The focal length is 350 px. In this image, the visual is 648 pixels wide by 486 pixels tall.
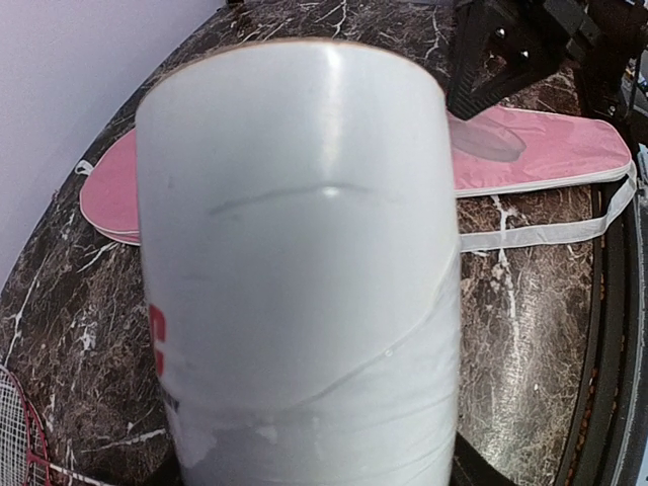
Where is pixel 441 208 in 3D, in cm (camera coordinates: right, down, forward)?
(2.3, -0.7, 6.0)

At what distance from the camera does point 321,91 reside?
4.8 centimetres

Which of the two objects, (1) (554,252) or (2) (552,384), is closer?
(2) (552,384)

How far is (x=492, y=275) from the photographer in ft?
0.889

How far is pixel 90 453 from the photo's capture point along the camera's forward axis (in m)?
0.254

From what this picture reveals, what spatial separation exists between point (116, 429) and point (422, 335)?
13.24 inches

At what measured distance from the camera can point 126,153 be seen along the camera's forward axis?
0.420 meters

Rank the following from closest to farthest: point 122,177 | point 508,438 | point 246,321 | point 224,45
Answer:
point 246,321, point 508,438, point 122,177, point 224,45

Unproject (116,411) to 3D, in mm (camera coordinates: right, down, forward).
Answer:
(-192, 162, 272)

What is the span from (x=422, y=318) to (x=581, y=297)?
11.35 inches

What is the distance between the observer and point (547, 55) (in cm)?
16.2

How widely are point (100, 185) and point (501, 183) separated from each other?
470mm

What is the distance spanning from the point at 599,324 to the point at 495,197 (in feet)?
0.515

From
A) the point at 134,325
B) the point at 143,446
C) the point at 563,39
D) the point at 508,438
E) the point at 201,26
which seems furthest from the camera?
the point at 201,26

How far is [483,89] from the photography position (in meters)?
0.193

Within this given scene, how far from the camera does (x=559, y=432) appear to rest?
7.80 inches

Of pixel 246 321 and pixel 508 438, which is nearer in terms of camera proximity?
pixel 246 321

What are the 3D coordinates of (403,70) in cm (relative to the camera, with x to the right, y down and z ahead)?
(1.5, -3.1, 5.5)

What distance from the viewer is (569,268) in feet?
0.842

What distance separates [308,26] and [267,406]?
2.020 ft

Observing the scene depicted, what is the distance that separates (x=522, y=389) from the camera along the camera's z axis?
0.223m

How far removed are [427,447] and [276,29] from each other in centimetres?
64.2

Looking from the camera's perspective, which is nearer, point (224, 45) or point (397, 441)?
point (397, 441)
